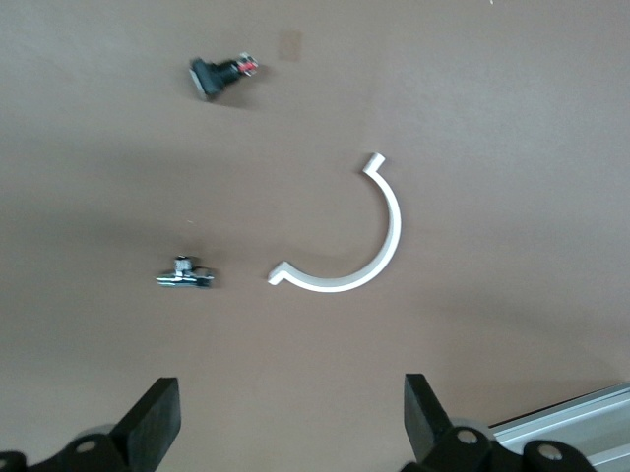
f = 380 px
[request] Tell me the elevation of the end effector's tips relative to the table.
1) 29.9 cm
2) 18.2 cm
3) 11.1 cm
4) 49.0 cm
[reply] 1) 29.9 cm
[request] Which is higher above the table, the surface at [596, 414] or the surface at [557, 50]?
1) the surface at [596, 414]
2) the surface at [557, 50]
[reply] 1) the surface at [596, 414]
